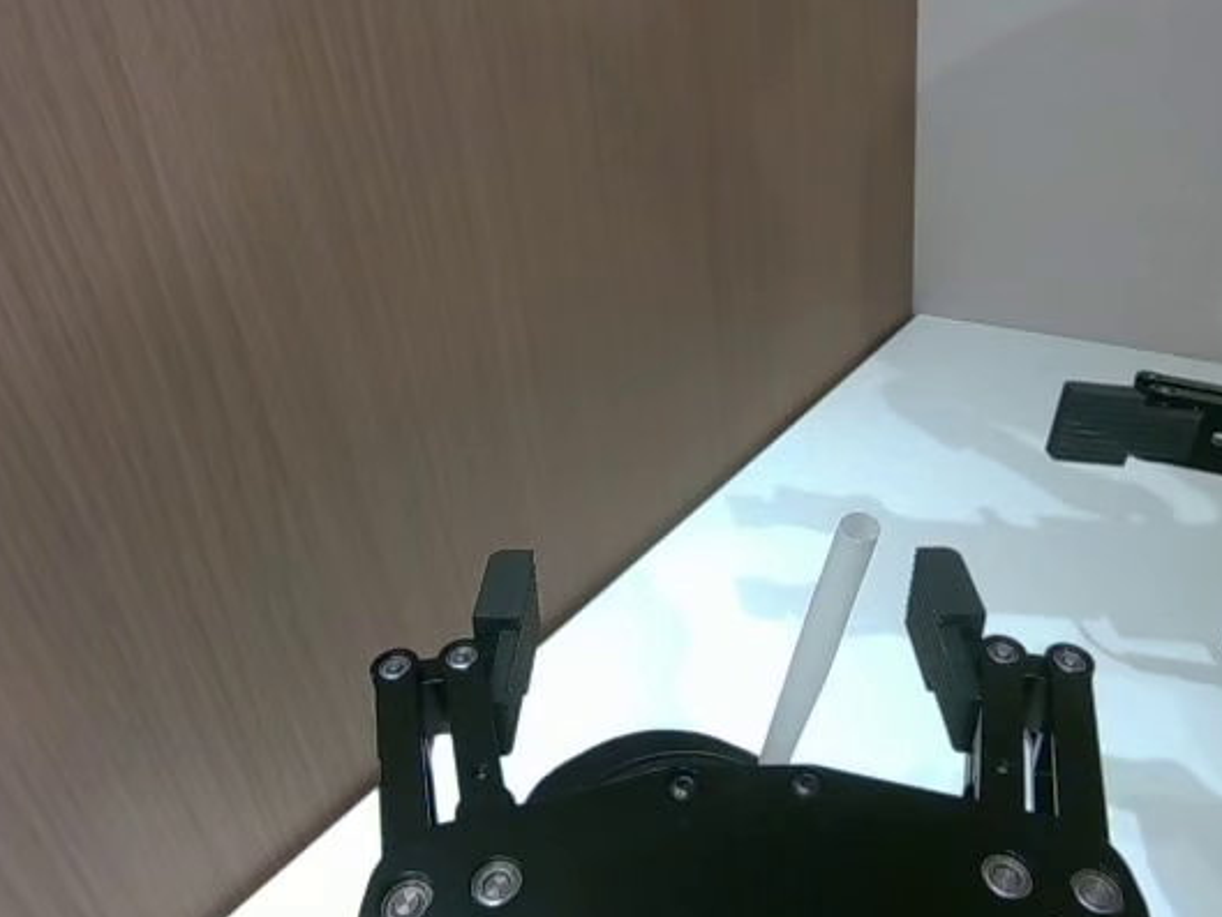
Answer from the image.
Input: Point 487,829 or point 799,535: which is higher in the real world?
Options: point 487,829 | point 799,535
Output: point 487,829
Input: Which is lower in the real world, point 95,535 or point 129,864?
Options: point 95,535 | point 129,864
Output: point 129,864
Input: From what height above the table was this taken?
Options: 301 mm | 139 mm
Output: 301 mm
